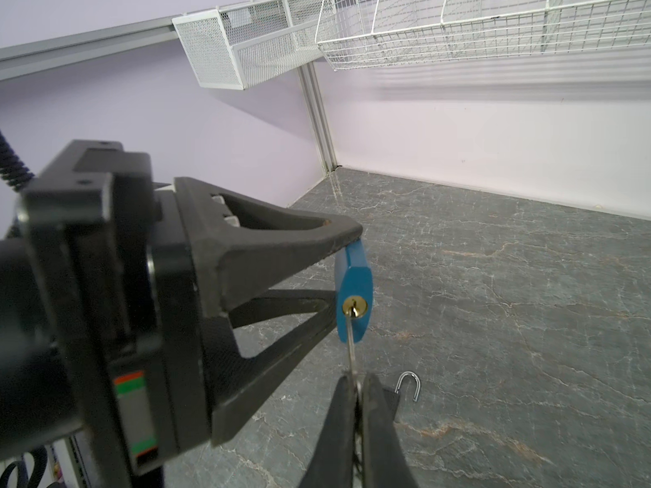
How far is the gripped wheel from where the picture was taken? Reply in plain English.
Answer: The camera can't see the gripped wheel from here.
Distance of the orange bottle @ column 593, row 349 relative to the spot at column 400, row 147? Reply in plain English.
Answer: I don't see an orange bottle.
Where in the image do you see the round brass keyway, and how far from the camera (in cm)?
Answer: column 354, row 307, 12.0 cm
